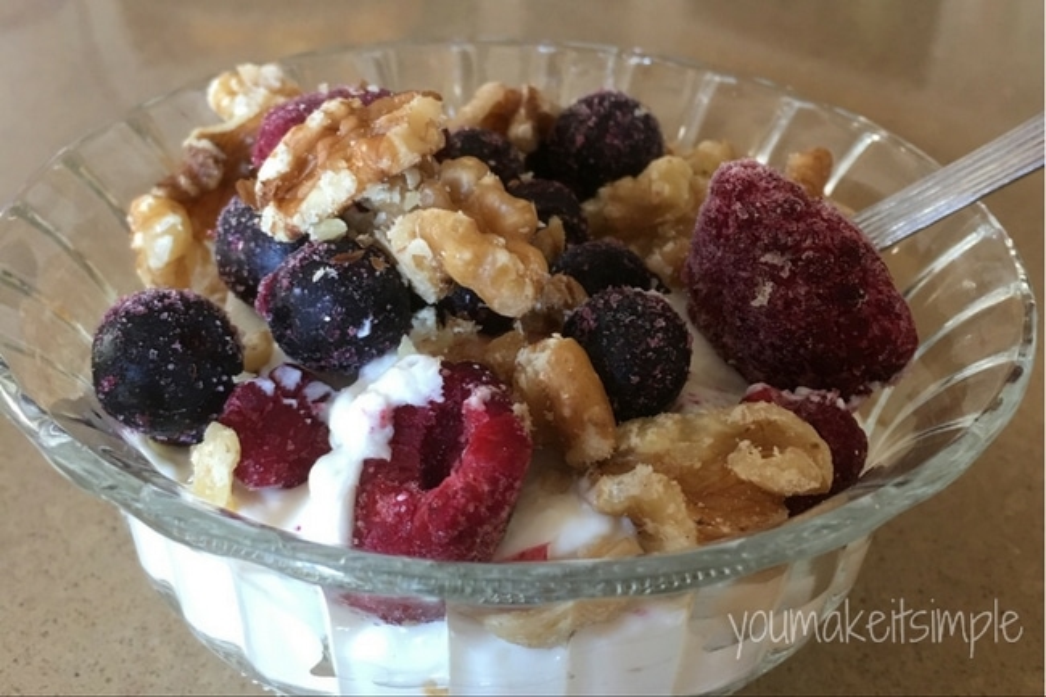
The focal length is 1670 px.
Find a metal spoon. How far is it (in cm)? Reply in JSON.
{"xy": [955, 185], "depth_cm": 19.8}
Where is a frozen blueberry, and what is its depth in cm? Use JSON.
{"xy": [335, 305], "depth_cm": 16.9}
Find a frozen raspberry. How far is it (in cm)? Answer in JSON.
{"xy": [794, 288], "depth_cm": 17.5}
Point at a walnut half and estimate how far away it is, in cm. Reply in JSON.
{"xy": [343, 158], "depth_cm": 17.8}
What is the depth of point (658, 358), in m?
0.171
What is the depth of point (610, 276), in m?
0.185
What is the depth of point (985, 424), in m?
0.167
